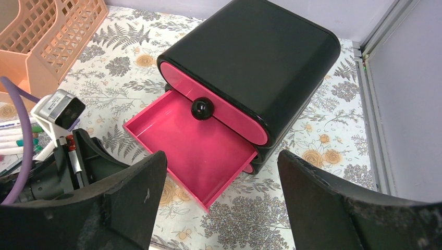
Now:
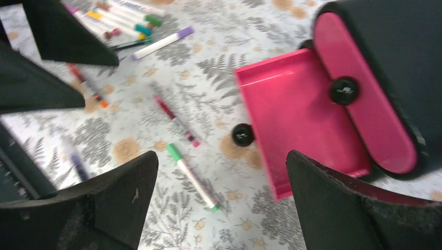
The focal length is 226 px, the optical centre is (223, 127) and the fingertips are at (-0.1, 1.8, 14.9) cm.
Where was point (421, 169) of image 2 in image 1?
[271, 133]
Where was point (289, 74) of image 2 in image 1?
[169, 112]
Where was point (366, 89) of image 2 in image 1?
[215, 100]
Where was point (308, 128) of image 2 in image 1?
[206, 143]
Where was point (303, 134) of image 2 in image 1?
[204, 149]
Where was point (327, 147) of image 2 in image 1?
[226, 149]
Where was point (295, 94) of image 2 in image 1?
[183, 125]
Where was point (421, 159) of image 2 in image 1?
[267, 128]
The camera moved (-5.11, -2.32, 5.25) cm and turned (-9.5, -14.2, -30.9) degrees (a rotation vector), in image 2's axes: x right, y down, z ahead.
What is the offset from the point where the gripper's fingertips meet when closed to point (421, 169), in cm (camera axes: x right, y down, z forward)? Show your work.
Match in image 1: (271, 133)
Lens distortion: small
Corrected for the turn = (271, 133) rotated by (9.5, 14.2, 30.9) degrees = (331, 138)
Disparity in x = 331 − 421 = -90 px
Pixels from centre = 331 − 223 = 108 px
Depth = (focal length × move right − pixels from centre × move ahead) / disparity = (226 × (-5.11) − 108 × 5.25) / (-90) = (-1154.86 − 567) / (-90) = -1721.86 / (-90) = 19.1 cm
Right of the camera ≈ 17.0 cm
Down from the camera ≈ 3.6 cm
From the fingertips = (right, down, depth) − fingertips = (17.0, 3.6, 19.1) − (-0.1, 1.8, 14.9) = (17.1, 1.8, 4.2) cm
Between the fingers? no
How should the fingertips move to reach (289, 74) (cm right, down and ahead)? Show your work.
Match in image 1: (169, 112)
Lens distortion: small
Corrected for the turn = (169, 112) rotated by (9.5, 14.2, 30.9) degrees = (248, 65)
Disparity in x = 248 − 289 = -41 px
Pixels from centre = 248 − 223 = 25 px
Depth = (focal length × move right − pixels from centre × move ahead) / disparity = (226 × (-5.11) − 25 × 5.25) / (-41) = (-1154.86 − 131.25) / (-41) = -1286.11 / (-41) = 31.4 cm
Right of the camera = (x − centre x) × depth / focal length = (289 − 223) × 31.4 / 226 = 9.2 cm
Down from the camera = (y − centre y) × depth / focal length = (74 − 127) × 31.4 / 226 = -7.4 cm
From the fingertips = (right, down, depth) − fingertips = (9.2, -7.4, 31.4) − (-0.1, 1.8, 14.9) = (9.3, -9.2, 16.5) cm
Between the fingers? no
